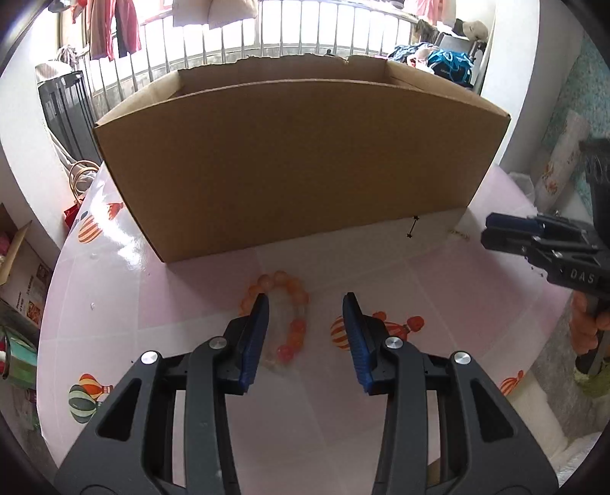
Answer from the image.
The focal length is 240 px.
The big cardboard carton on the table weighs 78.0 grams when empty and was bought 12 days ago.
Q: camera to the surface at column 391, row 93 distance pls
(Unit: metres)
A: 0.096
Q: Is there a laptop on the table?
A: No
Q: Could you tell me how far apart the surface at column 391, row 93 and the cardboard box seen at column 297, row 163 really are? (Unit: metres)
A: 0.064
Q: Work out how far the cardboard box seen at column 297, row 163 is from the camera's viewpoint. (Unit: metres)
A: 0.121
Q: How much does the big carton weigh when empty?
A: 78.0 grams
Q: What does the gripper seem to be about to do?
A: Pick up a beaded bracelet
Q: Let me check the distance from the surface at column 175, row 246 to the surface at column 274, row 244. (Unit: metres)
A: 0.071
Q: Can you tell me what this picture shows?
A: A black two-fingered gripper reaches over a table with a balloon-patterned cover, where a ring of orange and pink beads lies in front of a cardboard box, with another hand-held gripper at the right and laundry hanging by a railing behind.
